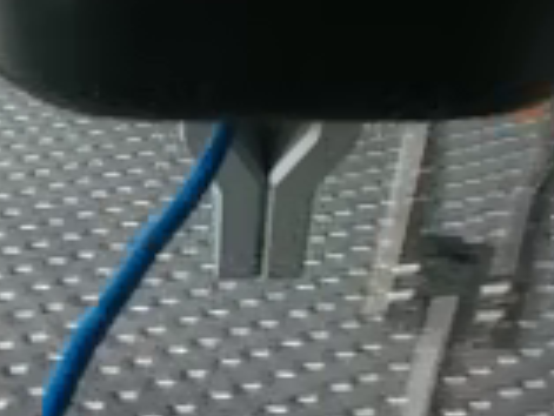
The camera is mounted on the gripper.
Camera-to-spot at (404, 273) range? 239 mm
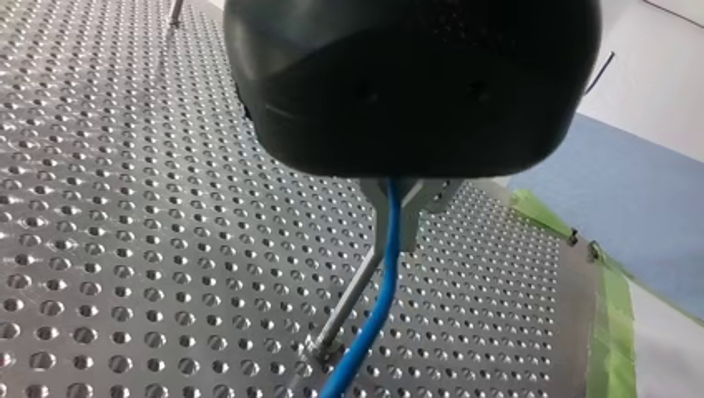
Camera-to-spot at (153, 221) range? 296 mm
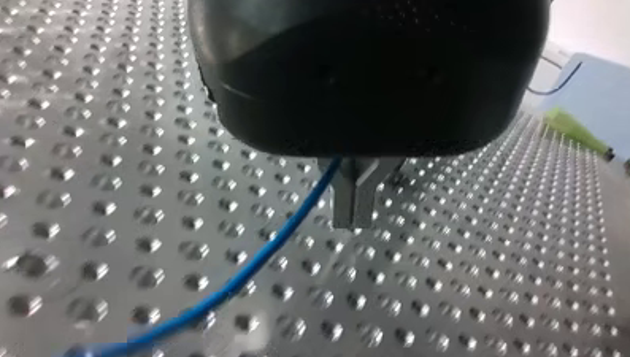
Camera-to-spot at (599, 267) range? 284 mm
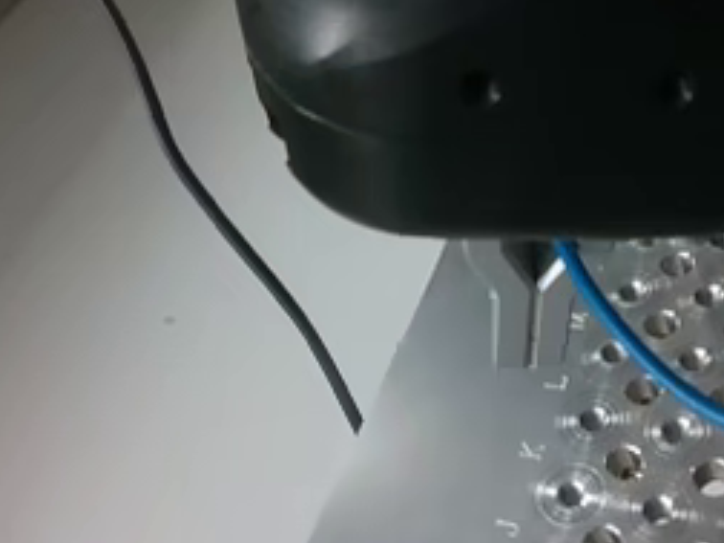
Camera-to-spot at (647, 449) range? 194 mm
